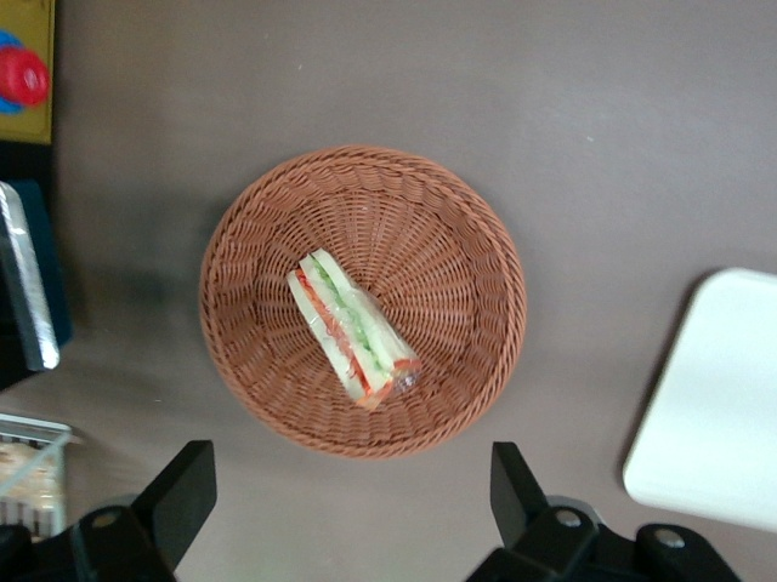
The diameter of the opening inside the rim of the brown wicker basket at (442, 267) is 11 in.
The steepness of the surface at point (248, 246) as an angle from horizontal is 63°.
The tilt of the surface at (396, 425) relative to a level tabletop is 59°.
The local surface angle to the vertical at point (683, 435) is 89°.
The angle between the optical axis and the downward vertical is 16°.
